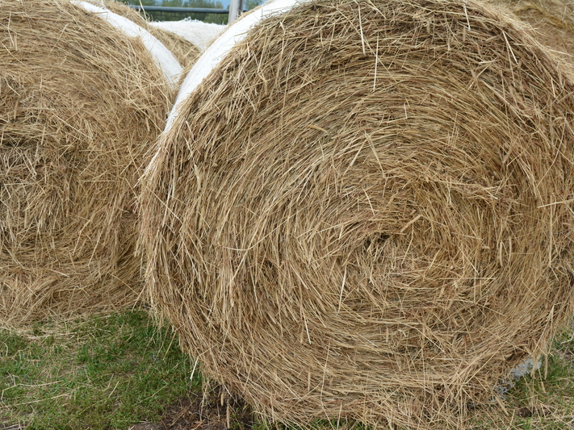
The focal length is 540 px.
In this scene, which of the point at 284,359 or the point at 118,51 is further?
the point at 118,51

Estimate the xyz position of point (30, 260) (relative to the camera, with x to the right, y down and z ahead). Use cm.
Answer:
(-149, 27, 316)

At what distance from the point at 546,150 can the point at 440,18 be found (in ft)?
2.31

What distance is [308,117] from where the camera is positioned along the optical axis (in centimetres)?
215

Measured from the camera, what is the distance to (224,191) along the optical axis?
2190 mm

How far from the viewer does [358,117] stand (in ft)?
7.10

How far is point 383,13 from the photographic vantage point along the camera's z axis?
6.56 feet

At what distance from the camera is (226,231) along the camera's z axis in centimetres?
223

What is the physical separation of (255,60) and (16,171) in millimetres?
1749

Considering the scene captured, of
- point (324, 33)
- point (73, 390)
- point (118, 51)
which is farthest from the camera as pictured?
point (118, 51)

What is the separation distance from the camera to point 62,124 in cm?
299

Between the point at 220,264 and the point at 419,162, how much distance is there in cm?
93

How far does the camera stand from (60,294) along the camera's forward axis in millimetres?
3245

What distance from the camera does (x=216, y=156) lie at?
2.14m

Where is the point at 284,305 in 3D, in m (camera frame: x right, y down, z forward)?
(-0.01, 0.39, 2.31)

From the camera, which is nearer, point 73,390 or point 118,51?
point 73,390

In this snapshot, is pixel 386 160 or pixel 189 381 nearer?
pixel 386 160

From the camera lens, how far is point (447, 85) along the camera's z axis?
2132 mm

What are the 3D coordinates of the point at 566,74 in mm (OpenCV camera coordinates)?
(1106, -556, 2104)

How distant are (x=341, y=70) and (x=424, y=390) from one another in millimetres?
1445

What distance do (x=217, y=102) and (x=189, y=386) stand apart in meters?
1.39

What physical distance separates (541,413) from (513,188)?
1033 millimetres

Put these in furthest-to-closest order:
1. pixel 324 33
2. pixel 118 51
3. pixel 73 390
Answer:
pixel 118 51 → pixel 73 390 → pixel 324 33
